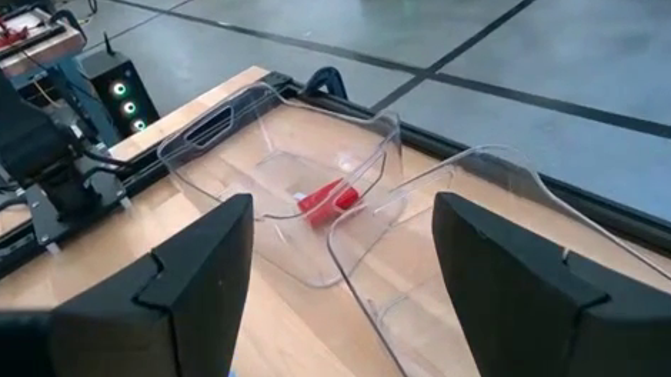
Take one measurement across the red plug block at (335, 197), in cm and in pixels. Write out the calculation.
Real span: about 6.3 cm
Edge pixels: (306, 218), (352, 187)
Span in pixels = sqrt((352 - 306)^2 + (218 - 187)^2) = 55 px
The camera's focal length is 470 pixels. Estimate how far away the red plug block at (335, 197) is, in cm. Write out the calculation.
Distance = focal length * real span / span in pixels = 470 * 6.3 / 55 = 53.8 cm
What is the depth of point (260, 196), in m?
0.589
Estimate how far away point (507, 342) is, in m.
0.075
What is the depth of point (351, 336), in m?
0.396
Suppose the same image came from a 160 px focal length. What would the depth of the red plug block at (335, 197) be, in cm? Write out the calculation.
Distance = focal length * real span / span in pixels = 160 * 6.3 / 55 = 18.3 cm
